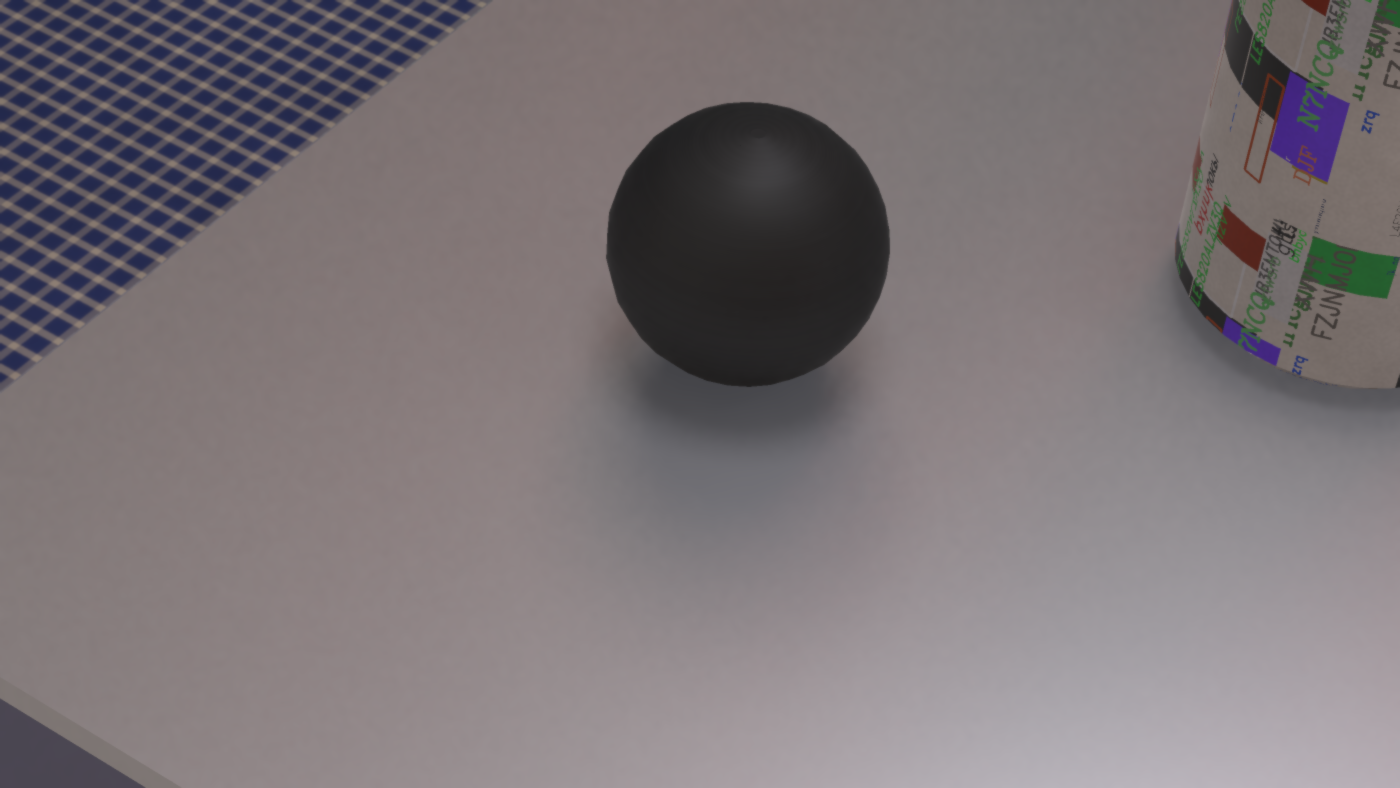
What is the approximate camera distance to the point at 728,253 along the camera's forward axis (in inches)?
17.57

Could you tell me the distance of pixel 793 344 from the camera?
45.5 cm

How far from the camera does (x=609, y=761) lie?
1.377 ft

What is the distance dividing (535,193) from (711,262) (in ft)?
0.246

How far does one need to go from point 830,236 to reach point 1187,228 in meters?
0.078

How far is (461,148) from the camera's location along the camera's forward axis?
20.51 inches

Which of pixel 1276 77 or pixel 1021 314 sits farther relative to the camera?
pixel 1021 314

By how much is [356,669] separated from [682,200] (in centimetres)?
9.1

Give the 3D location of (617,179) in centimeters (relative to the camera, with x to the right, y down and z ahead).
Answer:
(-1.5, -4.0, 51.7)

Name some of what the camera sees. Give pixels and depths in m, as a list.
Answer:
- ball [748, 244]: 0.446 m

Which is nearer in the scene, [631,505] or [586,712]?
[586,712]

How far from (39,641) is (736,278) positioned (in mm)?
123

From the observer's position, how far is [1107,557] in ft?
1.496

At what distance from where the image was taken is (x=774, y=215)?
0.447 m

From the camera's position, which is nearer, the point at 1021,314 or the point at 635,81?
the point at 1021,314

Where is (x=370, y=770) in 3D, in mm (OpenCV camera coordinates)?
(-49, 56, 416)

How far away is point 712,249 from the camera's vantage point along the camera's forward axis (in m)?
0.447

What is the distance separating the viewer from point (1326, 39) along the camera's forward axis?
43.8 cm
